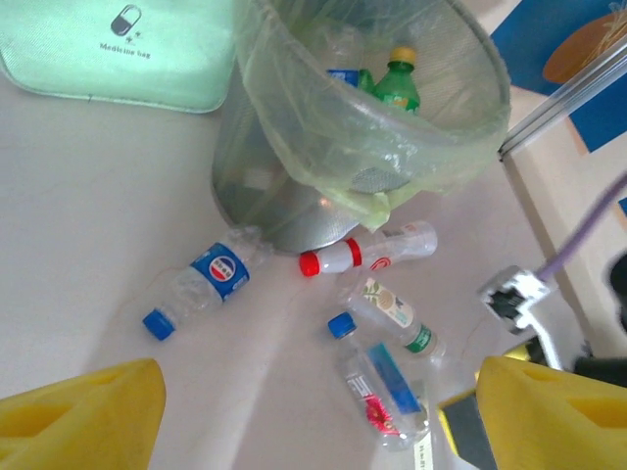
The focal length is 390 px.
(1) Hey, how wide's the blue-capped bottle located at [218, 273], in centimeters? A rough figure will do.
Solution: 5 centimeters
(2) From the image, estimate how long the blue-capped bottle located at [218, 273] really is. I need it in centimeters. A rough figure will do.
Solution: 15 centimeters
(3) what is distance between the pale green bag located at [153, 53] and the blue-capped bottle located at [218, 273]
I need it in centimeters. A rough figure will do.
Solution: 27 centimeters
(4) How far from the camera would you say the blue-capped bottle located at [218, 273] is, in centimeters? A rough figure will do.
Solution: 40 centimeters
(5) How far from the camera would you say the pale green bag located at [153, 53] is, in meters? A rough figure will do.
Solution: 0.45 meters
